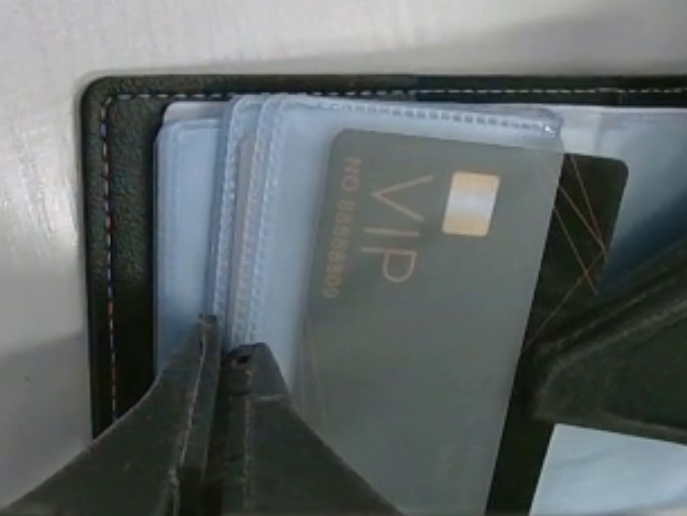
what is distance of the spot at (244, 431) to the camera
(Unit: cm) 10.0cm.
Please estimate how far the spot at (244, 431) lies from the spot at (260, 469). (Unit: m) 0.011m.
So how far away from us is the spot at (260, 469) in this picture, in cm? 8.9cm.
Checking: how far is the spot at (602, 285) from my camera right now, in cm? 17.0cm.
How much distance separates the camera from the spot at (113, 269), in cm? 14.1cm.
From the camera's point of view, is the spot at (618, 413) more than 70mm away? Yes.
